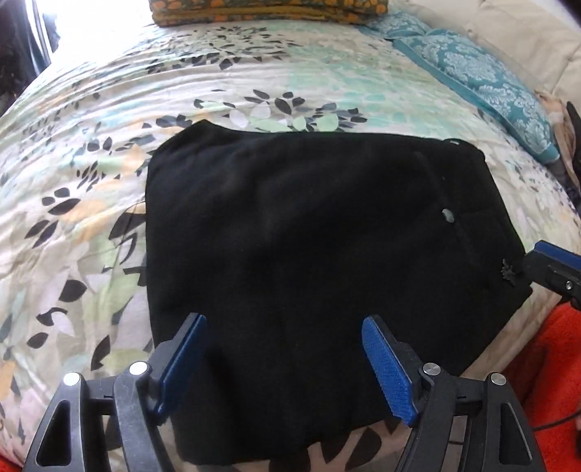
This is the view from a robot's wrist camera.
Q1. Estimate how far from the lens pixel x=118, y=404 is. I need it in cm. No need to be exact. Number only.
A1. 5

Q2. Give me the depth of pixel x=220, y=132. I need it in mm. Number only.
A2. 206

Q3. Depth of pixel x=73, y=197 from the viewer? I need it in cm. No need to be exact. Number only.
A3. 19

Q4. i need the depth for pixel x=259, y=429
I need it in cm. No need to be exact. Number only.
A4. 11

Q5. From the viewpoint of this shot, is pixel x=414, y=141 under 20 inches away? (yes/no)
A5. Yes

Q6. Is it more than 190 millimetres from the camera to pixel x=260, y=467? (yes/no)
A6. No

